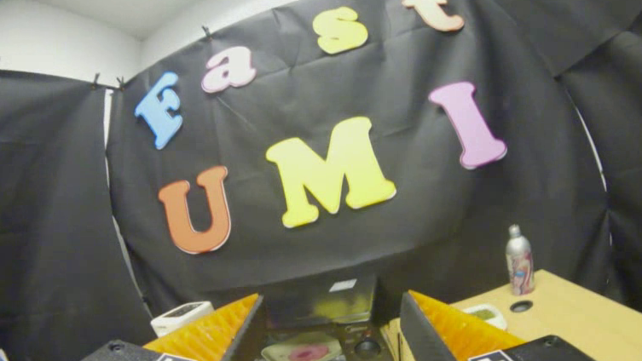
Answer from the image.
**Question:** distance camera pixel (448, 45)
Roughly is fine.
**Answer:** around 776 mm

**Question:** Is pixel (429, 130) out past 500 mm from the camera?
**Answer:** yes

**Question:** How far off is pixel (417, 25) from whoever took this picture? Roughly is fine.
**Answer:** around 807 mm

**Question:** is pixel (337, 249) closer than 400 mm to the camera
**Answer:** no

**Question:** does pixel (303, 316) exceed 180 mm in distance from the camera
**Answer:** yes

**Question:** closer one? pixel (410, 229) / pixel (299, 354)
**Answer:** pixel (299, 354)

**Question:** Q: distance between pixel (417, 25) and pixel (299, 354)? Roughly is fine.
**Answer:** around 1165 mm

